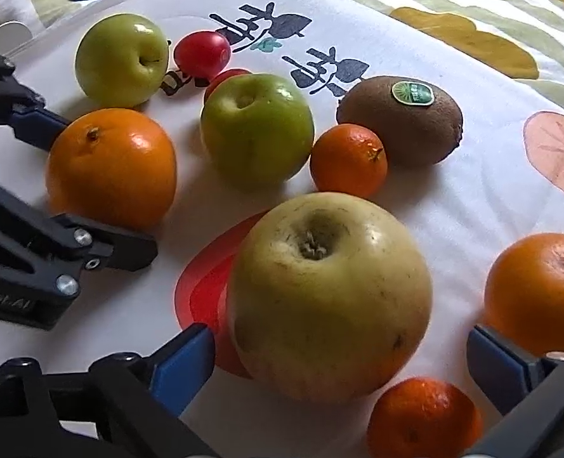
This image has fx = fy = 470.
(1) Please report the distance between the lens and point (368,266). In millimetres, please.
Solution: That's 134 mm.
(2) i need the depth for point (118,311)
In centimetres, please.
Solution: Somewhere near 18.9 cm.
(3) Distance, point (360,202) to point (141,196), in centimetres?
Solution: ~8.9 cm
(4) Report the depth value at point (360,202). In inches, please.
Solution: Its depth is about 5.9 in.
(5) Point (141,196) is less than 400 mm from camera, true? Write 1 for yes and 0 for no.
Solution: 1
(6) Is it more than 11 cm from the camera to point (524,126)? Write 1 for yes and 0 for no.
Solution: 1
